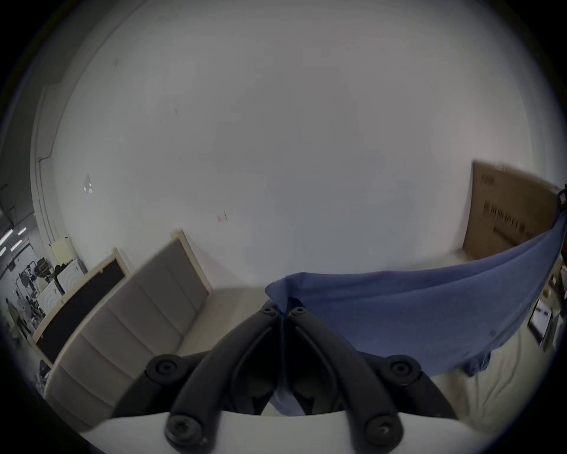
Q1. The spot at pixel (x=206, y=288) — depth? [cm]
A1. approximately 83.1 cm

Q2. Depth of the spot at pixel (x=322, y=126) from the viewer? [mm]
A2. approximately 509 mm

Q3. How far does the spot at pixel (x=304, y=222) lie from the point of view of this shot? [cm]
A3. approximately 66.7 cm

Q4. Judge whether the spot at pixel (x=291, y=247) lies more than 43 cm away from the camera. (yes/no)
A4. yes

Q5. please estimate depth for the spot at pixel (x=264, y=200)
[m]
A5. approximately 0.650 m

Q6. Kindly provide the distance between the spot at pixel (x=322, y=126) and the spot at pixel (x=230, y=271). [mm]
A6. approximately 786 mm

